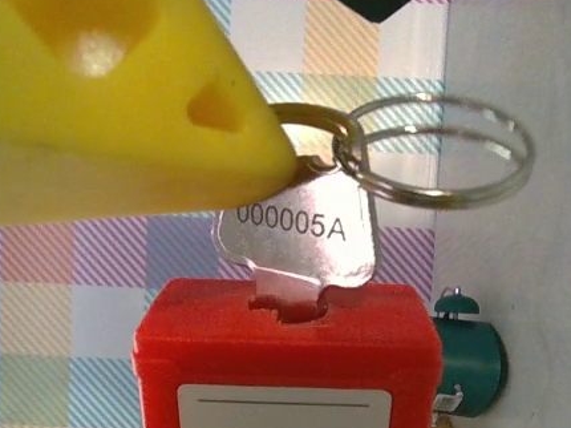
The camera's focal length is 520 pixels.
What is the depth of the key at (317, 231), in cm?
7.1
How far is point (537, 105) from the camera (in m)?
0.378
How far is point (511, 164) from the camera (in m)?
0.413
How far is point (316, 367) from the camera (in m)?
0.063
